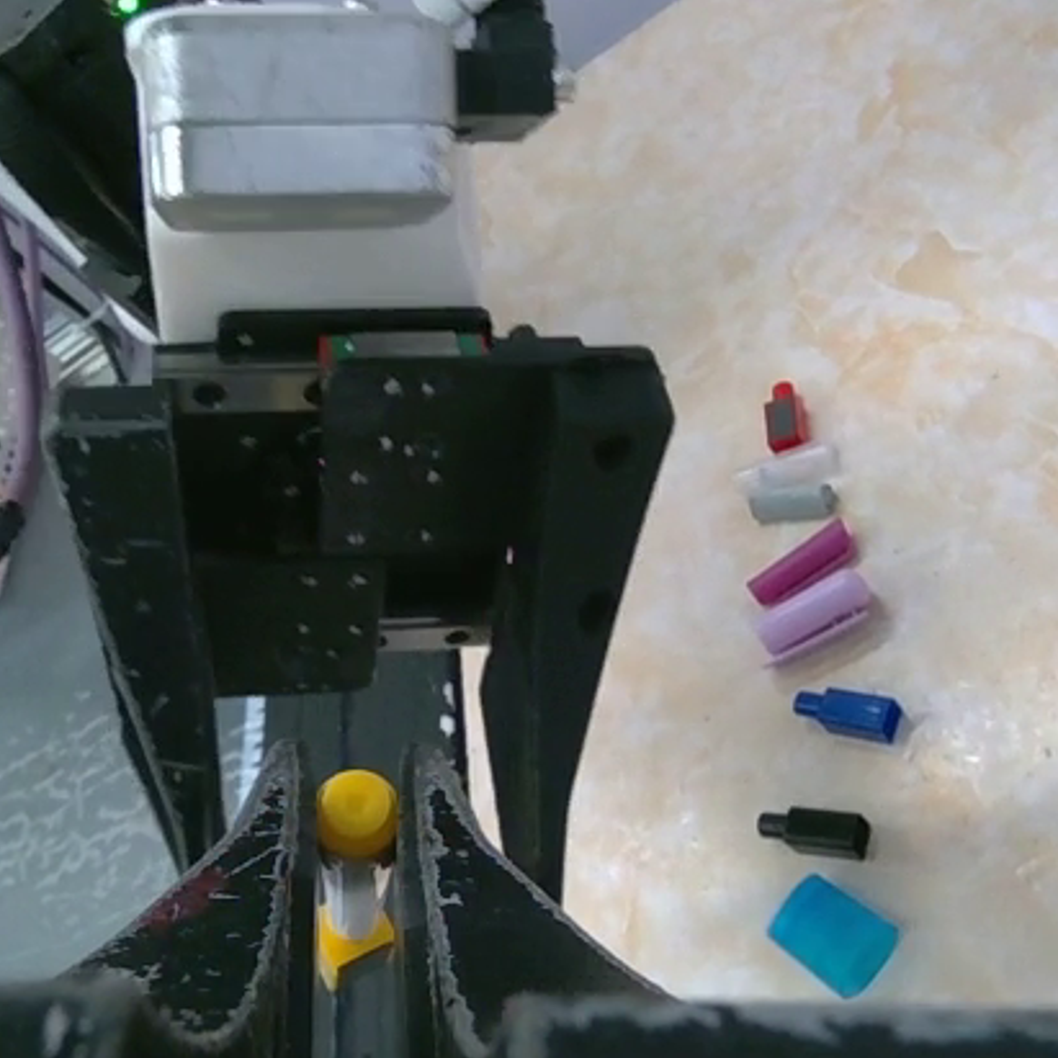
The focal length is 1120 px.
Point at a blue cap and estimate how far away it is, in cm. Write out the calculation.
Position in the image: (835, 933)
Opposite edges: (807, 969), (858, 901)
Apparent span = √((858 - 807)² + (969 - 901)²) = 85 px
True span ≈ 2.6 cm
Distance = focal length × true span / apparent span = 1120 × 2.6 / 85 = 34.3 cm
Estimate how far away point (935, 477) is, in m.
0.41
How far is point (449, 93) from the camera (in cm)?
14.6
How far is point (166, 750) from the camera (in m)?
0.20
